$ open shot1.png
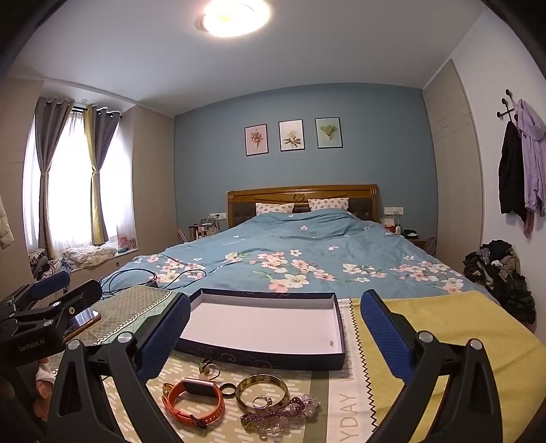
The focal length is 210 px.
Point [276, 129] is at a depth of 7.9 feet.
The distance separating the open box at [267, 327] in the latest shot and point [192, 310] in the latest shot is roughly 0.6 feet.
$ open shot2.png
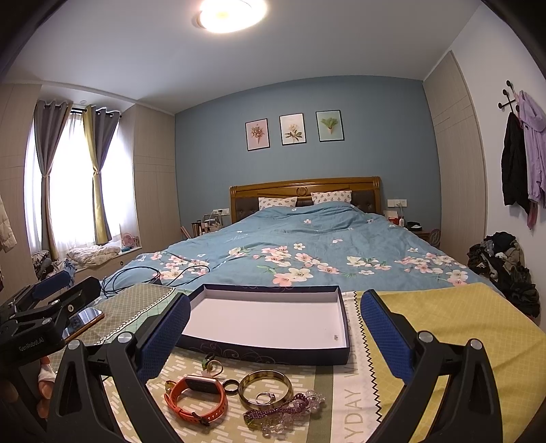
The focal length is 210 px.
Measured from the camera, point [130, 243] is 7.3 feet away.
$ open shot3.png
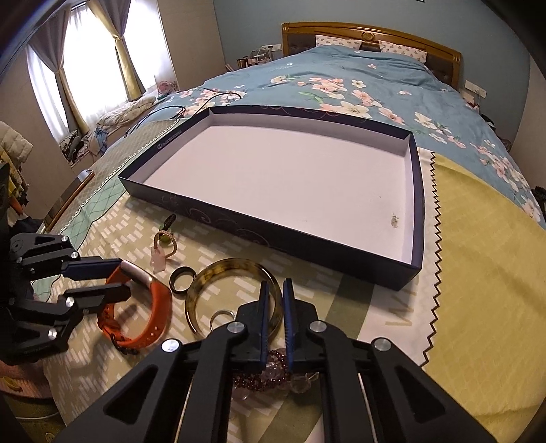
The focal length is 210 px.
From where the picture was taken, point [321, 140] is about 0.8 feet away.
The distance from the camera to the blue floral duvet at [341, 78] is 2.0 feet.
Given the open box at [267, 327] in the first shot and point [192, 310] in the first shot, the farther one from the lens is point [192, 310] in the first shot.
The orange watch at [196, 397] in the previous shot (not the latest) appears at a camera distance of 0.6 feet.
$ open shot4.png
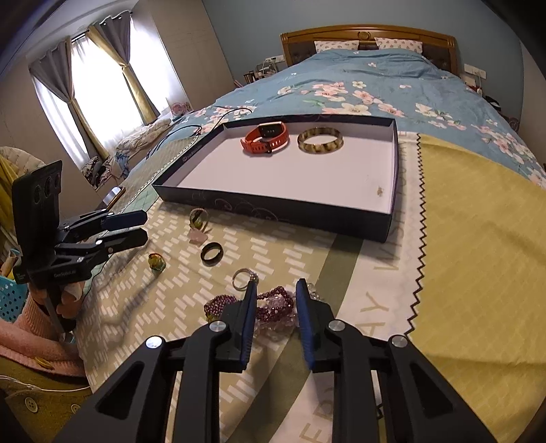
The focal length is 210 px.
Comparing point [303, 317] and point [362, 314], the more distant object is point [362, 314].
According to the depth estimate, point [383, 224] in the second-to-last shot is 0.5 feet from the camera.
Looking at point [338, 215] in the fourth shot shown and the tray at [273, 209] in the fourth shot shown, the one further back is the tray at [273, 209] in the fourth shot shown.
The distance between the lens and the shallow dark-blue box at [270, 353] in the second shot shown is 0.8 feet.
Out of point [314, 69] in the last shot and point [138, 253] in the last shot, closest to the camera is point [138, 253] in the last shot.
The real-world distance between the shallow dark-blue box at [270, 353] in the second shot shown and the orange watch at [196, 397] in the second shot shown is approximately 0.4 feet.
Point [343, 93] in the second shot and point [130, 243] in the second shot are 10.8 feet apart.
